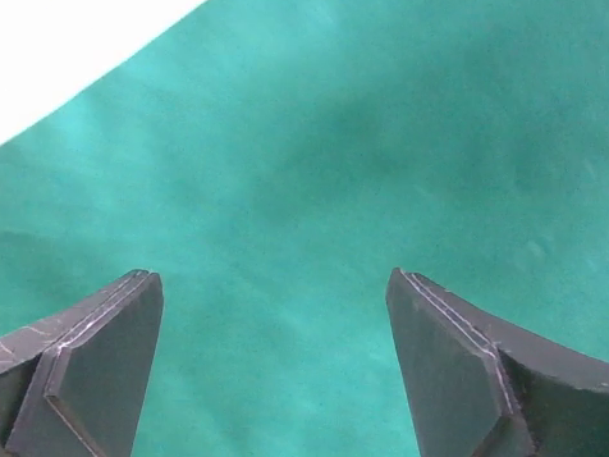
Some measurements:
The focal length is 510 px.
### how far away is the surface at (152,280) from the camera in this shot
5.5 in

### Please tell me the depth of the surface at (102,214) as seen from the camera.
8.2 in

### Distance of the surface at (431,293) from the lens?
4.7 in

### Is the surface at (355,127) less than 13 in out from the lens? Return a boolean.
True

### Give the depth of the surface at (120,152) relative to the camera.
7.9 in

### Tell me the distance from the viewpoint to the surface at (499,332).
3.8 in

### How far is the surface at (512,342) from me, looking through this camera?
3.6 in

